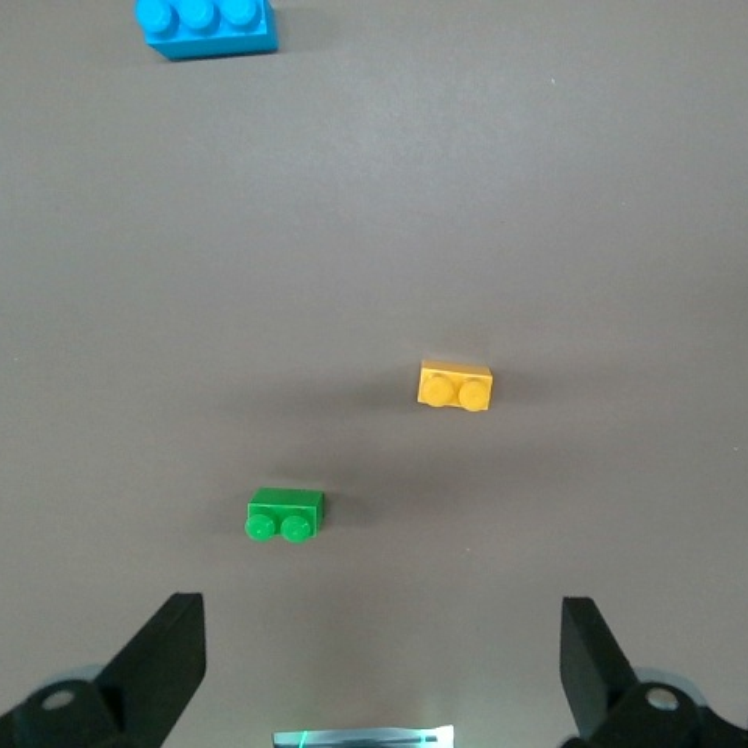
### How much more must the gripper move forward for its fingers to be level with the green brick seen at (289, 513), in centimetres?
37.7 centimetres

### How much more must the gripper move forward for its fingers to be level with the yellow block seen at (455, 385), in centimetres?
36.0 centimetres

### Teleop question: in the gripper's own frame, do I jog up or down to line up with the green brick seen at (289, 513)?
down

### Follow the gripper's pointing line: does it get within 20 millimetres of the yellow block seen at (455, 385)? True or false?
false

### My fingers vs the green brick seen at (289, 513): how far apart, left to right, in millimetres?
left 113 millimetres

